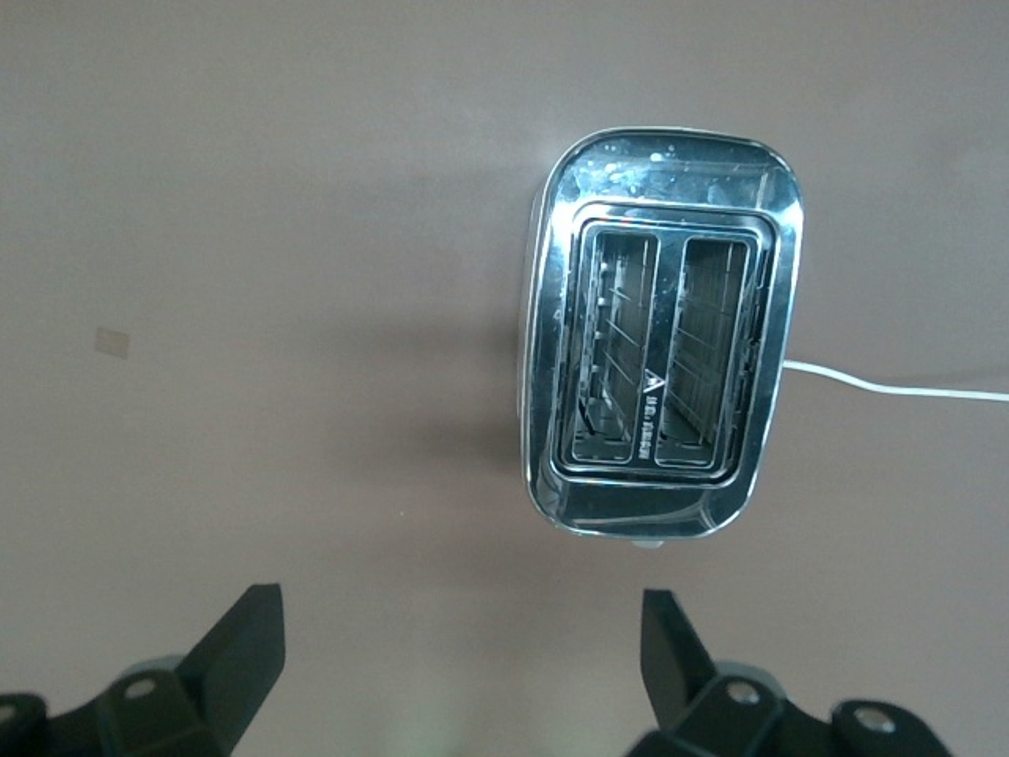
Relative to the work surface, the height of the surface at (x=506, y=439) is zero inches.
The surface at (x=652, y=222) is seven inches above the work surface.
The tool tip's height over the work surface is sixteen inches.
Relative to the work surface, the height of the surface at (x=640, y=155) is seven inches.
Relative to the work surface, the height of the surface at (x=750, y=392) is seven inches.
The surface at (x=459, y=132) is zero inches above the work surface.
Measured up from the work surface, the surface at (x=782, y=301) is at seven inches.
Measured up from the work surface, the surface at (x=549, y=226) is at seven inches.
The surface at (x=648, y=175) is seven inches above the work surface.
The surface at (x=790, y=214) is seven inches above the work surface.
